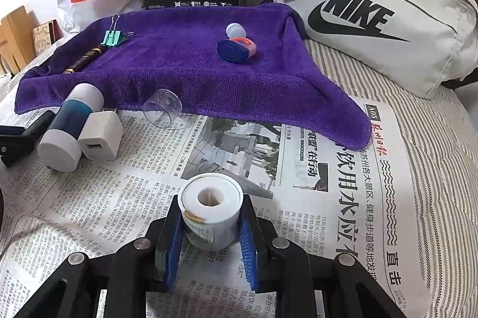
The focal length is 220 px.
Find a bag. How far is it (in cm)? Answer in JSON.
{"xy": [375, 11], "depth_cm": 17.6}
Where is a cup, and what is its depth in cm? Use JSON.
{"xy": [163, 109], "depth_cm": 16.7}
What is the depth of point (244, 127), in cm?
16.9
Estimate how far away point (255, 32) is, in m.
0.278
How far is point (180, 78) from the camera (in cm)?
15.8
